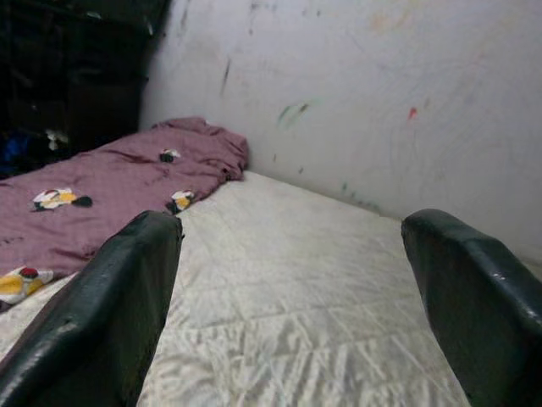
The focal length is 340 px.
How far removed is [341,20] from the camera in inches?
44.91

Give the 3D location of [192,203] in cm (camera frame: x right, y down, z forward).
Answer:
(-23.2, 1.2, 101.7)

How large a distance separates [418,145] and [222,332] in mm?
915

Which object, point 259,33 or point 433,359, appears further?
point 259,33

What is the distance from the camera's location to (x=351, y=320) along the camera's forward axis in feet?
2.300

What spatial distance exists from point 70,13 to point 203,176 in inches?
24.57

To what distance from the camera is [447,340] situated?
0.081m

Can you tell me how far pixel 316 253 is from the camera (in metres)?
0.913

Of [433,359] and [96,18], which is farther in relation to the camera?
[96,18]

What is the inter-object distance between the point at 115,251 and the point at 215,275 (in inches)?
27.30

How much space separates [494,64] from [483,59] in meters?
0.037

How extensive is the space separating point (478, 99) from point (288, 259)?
0.788 metres

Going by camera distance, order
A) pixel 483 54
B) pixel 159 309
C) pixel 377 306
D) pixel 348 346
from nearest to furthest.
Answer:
pixel 159 309 → pixel 348 346 → pixel 377 306 → pixel 483 54

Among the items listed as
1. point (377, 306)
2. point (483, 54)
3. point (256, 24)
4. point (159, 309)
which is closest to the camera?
point (159, 309)

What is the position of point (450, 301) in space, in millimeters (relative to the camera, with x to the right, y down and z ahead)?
(42, 23, 79)

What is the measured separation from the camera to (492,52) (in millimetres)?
1019

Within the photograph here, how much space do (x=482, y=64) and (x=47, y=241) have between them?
4.102 feet

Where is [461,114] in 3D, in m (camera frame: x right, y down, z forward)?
(0.611, -0.274, 1.095)

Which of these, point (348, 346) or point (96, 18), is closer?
point (348, 346)

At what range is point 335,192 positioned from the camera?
1310mm

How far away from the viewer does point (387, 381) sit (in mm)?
584

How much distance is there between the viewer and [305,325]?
0.664 meters

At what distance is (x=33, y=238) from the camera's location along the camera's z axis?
71.1 cm
